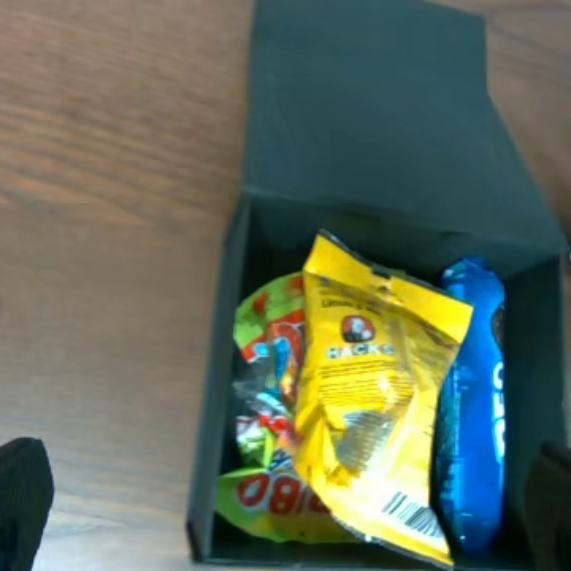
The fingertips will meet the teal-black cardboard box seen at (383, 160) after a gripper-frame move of 62 mm right, 1 mm up and 252 mm forward.
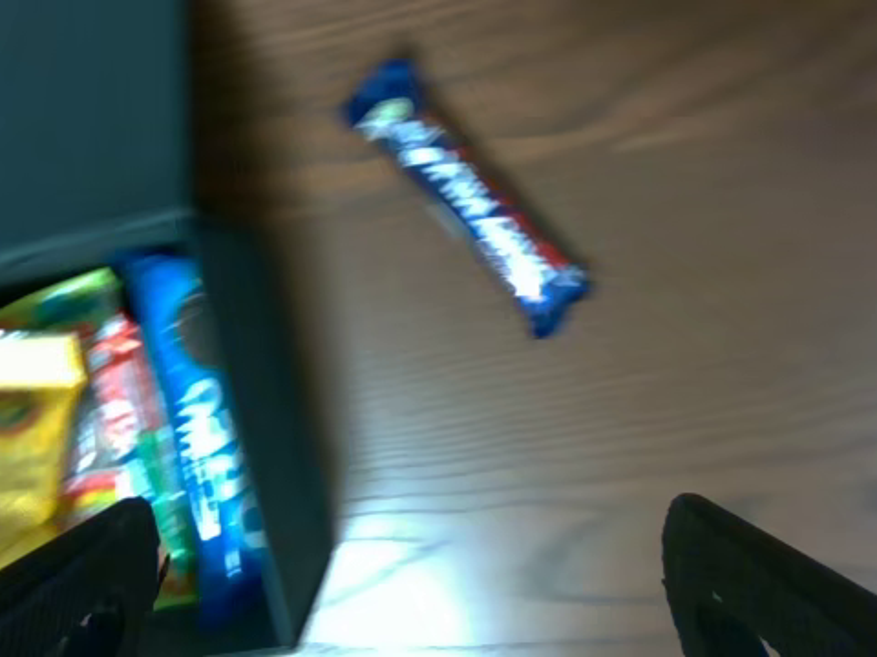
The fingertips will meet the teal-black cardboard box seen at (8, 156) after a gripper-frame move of 164 mm left, 34 mm up and 177 mm forward.
